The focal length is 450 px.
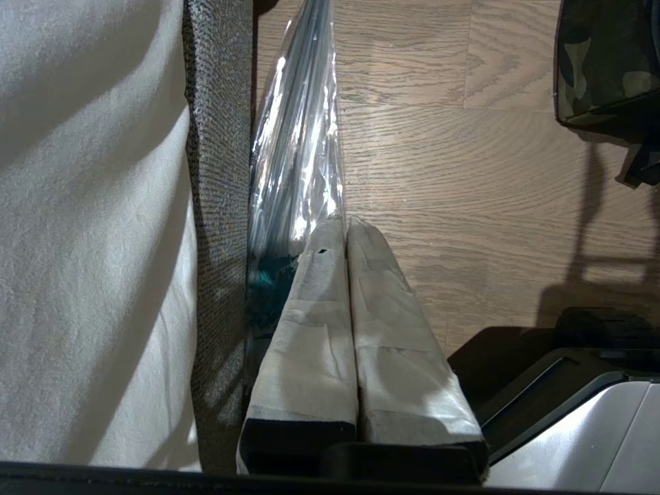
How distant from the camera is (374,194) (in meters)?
0.58

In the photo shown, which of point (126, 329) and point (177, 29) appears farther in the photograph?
point (177, 29)

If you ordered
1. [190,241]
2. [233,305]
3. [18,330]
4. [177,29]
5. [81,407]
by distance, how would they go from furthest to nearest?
1. [233,305]
2. [190,241]
3. [177,29]
4. [81,407]
5. [18,330]

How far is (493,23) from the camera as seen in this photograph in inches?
22.07

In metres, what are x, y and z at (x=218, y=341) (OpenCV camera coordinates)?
(-0.084, 0.070, 0.327)

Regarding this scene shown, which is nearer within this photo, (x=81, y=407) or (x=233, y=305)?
(x=81, y=407)

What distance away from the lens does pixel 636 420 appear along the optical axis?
13.03 inches

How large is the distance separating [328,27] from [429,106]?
0.510 feet

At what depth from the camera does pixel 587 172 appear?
0.58 metres

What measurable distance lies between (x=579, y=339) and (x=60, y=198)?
1.810 ft

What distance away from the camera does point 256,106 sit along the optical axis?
553mm

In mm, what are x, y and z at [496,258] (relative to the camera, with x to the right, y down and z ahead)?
(213, 14, 589)

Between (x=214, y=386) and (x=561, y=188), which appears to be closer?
(x=214, y=386)

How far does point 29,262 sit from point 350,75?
50.7cm

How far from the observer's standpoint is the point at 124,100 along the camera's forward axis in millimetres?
165

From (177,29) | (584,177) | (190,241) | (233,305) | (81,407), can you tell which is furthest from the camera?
(584,177)

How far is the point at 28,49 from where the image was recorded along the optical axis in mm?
109

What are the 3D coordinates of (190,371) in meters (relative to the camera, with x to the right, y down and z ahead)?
(-0.077, 0.068, 0.239)

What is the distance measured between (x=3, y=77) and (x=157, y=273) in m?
0.11

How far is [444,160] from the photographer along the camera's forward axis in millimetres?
575

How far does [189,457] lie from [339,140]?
0.42 m

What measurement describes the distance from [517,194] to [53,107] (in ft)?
1.83

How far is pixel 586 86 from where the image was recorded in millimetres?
507
